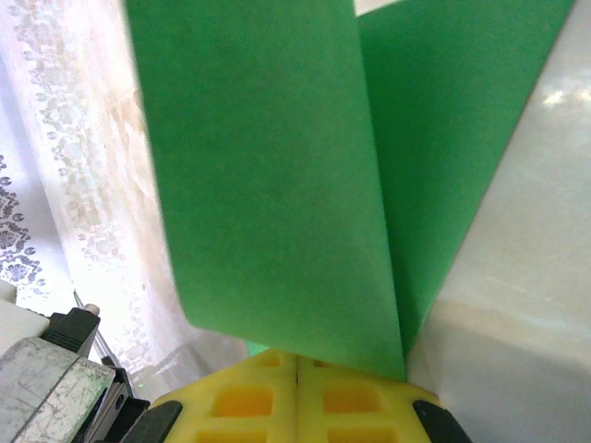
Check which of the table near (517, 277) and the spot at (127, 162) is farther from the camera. spot at (127, 162)
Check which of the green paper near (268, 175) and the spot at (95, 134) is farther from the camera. spot at (95, 134)
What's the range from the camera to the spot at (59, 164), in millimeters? 346
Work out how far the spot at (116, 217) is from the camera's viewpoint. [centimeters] 21.9
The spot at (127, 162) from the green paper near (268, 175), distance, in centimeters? 13.9
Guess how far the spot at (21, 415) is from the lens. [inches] 2.8
